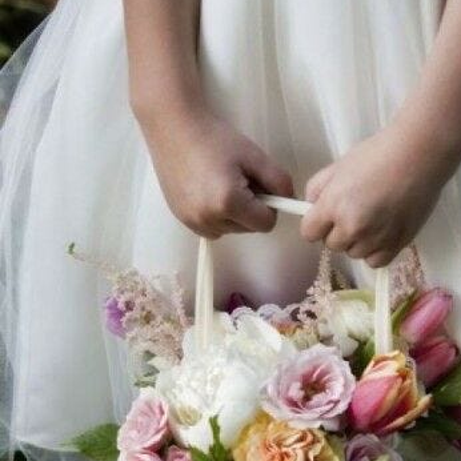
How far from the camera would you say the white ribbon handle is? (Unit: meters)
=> about 1.27 metres
